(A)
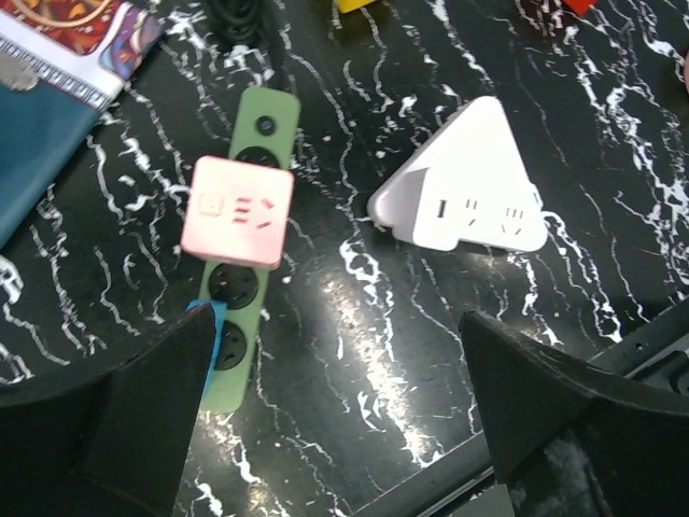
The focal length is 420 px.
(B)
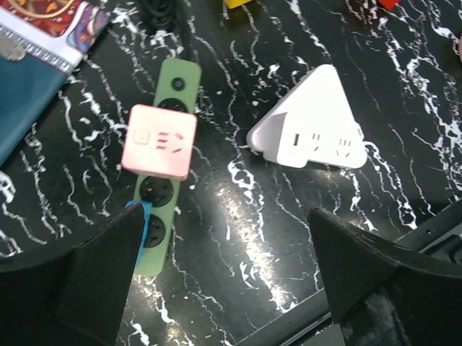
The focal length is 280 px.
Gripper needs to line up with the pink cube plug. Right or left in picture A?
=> Left.
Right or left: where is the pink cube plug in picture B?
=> Left.
